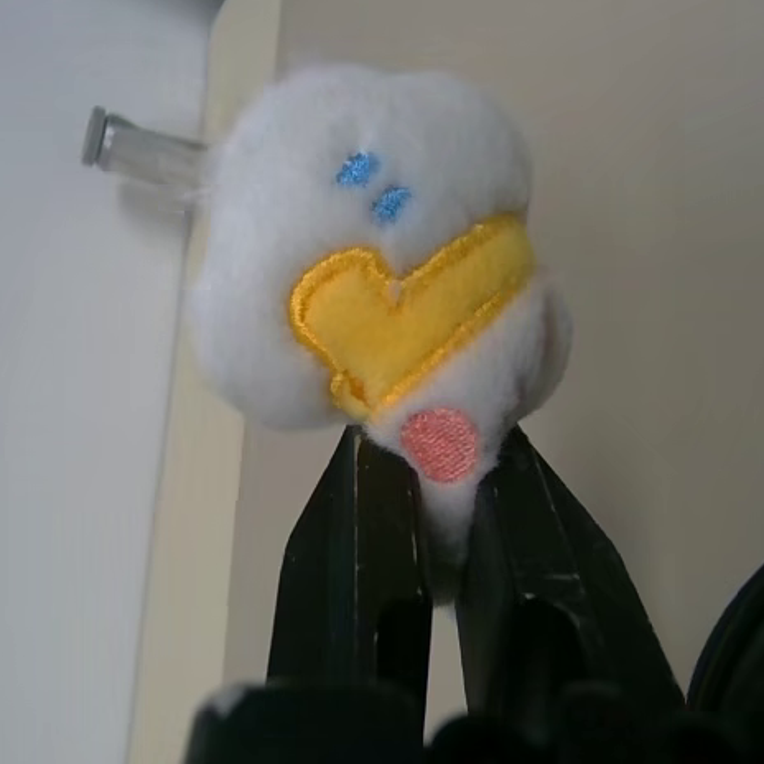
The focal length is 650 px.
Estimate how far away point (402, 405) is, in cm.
7.1
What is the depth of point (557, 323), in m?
0.078
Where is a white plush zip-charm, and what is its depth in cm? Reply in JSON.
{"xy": [377, 270], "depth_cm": 7.2}
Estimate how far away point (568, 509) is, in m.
0.068
